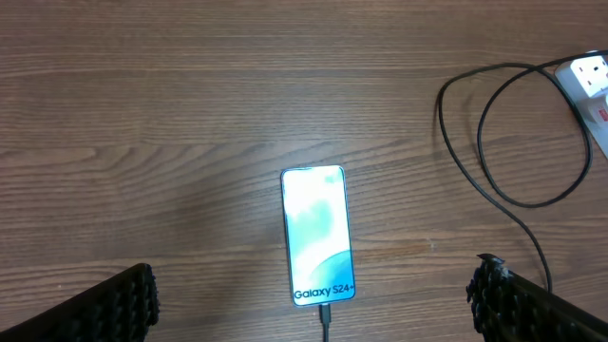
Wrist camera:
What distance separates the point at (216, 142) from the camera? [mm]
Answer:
Approximately 362mm.
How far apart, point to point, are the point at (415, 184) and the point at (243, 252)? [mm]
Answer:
Approximately 231mm.
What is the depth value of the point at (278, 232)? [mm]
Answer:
Approximately 363mm.
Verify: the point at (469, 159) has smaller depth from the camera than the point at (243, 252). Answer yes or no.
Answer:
No.
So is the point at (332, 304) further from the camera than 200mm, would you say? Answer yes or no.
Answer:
Yes.
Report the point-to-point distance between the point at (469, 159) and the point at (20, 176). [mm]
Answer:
Approximately 533mm.
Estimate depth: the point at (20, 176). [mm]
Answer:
Approximately 324mm.
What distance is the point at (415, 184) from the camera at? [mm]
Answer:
Approximately 399mm.
